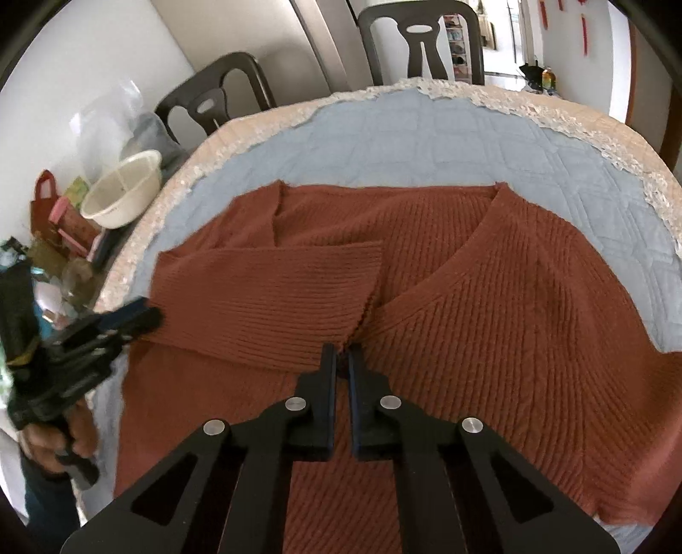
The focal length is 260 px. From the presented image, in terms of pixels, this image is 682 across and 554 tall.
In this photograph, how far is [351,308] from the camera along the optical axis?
0.438 ft

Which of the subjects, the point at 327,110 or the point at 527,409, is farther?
the point at 327,110

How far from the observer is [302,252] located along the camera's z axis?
0.163 metres

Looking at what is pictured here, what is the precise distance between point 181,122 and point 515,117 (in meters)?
0.886

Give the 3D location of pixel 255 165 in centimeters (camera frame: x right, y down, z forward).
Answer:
(-9.9, -14.4, 28.0)

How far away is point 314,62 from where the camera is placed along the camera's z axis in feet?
2.168

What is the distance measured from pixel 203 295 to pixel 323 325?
103mm

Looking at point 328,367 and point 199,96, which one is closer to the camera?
point 328,367

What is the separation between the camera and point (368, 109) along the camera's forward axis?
0.888 feet

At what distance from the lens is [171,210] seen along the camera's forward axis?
315 millimetres

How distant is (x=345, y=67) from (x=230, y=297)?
95.1 centimetres

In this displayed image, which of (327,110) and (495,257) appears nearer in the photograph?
(495,257)

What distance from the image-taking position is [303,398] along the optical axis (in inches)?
3.22

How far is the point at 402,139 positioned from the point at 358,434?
0.242 m

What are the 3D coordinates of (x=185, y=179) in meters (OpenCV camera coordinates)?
(-0.261, -0.183, 0.367)

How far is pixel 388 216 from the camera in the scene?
0.161 m

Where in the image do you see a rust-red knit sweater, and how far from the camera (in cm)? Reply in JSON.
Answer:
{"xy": [490, 298], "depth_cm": 11.7}

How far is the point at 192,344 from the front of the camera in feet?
0.531
